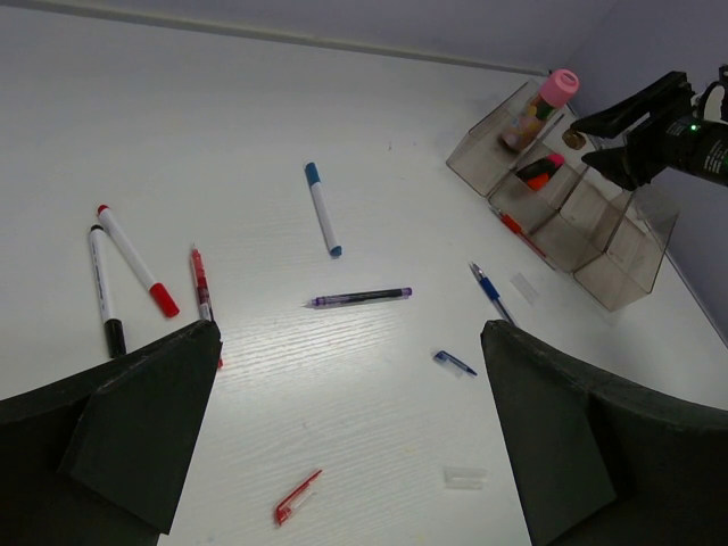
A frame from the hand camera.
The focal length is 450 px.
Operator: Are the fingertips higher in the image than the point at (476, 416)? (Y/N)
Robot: Y.
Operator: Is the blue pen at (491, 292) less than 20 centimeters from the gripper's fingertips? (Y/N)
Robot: N
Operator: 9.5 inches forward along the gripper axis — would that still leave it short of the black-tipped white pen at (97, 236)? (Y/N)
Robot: N
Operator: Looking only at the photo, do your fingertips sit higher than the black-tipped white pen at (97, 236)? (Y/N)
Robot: N.
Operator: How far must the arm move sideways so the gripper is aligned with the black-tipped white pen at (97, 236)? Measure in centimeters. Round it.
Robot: Roughly 23 centimeters to the left.
